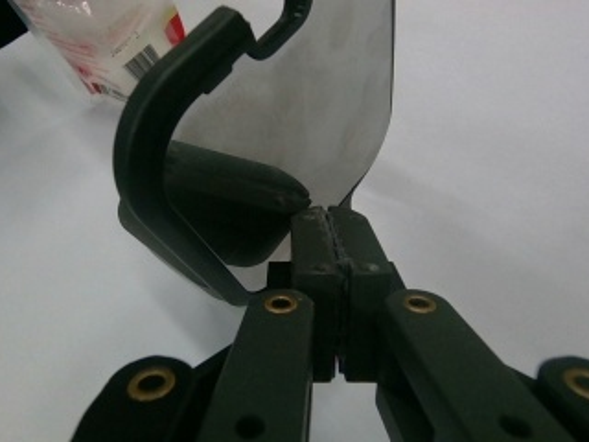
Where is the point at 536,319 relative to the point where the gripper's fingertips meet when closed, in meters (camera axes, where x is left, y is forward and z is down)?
(-0.096, 0.060, 0.036)

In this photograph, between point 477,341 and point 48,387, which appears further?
point 48,387

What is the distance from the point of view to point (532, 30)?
0.265m

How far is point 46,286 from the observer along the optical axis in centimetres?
25.9

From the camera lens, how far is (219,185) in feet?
0.311

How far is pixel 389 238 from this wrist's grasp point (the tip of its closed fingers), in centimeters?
10.8

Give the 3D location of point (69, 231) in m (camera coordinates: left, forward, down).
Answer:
(0.159, 0.280, 0.007)

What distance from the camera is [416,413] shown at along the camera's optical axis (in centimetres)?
6.4

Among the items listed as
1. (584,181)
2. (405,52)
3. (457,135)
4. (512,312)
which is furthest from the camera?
(405,52)

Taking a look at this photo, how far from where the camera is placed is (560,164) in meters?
0.208

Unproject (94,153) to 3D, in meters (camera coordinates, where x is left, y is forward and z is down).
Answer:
(0.158, 0.316, -0.053)

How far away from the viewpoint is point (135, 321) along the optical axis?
0.227 meters

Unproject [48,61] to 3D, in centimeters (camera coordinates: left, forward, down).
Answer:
(25.6, 41.3, -16.6)

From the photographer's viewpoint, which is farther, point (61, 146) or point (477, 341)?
point (61, 146)

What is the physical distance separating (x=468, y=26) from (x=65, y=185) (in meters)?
0.321

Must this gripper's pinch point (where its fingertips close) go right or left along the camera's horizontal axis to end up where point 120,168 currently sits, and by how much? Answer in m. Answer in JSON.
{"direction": "left", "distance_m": 0.040}

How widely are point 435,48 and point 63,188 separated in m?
0.293

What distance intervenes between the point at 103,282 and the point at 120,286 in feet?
0.045

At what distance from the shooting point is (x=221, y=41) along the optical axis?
0.069 metres

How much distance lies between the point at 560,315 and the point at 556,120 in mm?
115

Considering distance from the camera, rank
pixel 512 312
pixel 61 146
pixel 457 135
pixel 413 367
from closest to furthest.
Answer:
pixel 413 367 < pixel 512 312 < pixel 457 135 < pixel 61 146

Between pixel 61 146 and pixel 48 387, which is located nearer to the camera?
pixel 48 387

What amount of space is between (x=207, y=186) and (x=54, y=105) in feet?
1.165

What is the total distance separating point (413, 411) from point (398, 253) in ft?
0.480

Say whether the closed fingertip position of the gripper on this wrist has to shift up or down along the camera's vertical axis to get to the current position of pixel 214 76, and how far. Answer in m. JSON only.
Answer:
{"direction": "up", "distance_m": 0.032}

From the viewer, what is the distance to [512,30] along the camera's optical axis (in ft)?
0.885

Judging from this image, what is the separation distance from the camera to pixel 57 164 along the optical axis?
1.056 feet
